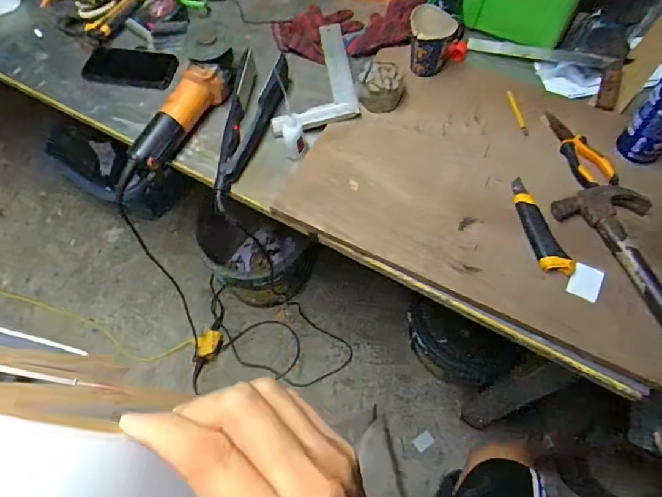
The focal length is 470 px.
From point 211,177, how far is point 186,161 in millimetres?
63

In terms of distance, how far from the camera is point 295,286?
141.4 cm

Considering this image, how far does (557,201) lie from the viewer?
68.0cm

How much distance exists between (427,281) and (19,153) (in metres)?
1.658

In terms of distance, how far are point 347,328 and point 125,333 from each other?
673mm

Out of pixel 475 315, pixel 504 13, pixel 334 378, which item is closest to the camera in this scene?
pixel 475 315

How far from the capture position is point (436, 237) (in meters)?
0.687

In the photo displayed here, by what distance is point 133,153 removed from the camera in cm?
74.8

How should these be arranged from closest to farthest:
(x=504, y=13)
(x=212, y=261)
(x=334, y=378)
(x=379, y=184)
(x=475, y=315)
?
(x=475, y=315) → (x=379, y=184) → (x=504, y=13) → (x=334, y=378) → (x=212, y=261)

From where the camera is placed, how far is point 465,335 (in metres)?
1.053

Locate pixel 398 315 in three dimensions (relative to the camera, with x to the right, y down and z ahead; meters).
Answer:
(0.199, 0.197, 1.394)

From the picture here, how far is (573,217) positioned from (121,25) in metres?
0.887

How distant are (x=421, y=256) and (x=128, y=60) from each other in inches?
26.84

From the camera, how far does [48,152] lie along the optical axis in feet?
5.519

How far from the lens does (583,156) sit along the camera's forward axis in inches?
28.49

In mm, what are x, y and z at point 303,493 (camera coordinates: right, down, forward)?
(-11, 97, 189)

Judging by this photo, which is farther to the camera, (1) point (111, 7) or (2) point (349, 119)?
(1) point (111, 7)

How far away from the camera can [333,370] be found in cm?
135.6

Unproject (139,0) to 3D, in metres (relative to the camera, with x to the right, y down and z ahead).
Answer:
(-0.378, -0.490, 0.935)

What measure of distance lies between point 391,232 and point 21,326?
1.314m

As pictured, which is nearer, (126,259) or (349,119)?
(349,119)

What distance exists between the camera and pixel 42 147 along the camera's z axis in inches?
66.73

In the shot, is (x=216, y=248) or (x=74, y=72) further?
(x=216, y=248)
